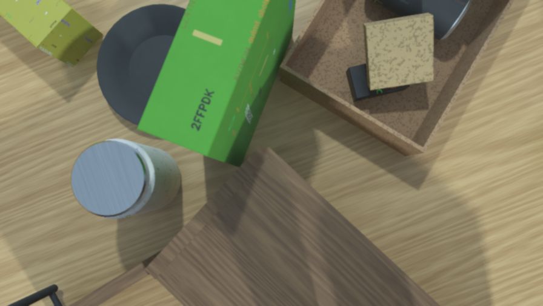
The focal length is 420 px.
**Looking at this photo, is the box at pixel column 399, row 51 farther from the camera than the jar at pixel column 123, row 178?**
Yes.

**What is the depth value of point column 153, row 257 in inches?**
17.1 inches.

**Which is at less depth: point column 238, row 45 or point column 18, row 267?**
Point column 238, row 45.

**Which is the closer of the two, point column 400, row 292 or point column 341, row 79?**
Point column 400, row 292.

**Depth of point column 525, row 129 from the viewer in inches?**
22.6 inches.

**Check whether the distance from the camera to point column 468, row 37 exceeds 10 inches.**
Yes.

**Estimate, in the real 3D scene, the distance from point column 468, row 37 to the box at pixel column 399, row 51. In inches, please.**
5.5 inches.

